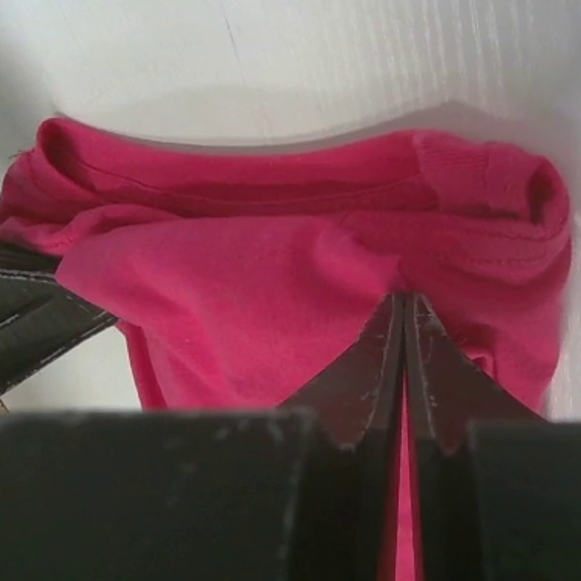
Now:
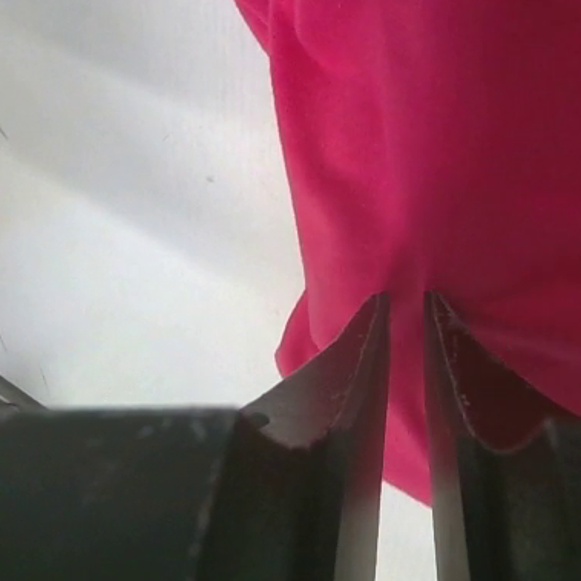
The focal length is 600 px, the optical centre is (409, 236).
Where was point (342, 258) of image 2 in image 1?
hidden
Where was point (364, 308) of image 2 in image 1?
on the gripper
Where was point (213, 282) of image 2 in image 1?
hidden
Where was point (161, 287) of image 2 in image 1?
hidden
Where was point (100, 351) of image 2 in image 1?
hidden
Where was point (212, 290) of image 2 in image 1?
hidden
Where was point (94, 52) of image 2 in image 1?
hidden
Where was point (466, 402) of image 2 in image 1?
on the gripper
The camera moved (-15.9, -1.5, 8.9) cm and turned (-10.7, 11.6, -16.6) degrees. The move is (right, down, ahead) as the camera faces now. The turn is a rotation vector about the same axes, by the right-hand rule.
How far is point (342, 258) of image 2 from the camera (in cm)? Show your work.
Same point in image 1: hidden, so can't triangulate
Depth by eye ~ 15.1 cm
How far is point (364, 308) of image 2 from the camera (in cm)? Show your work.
Same point in image 1: it moves with the camera, so can't triangulate
Depth by eye ~ 13.2 cm
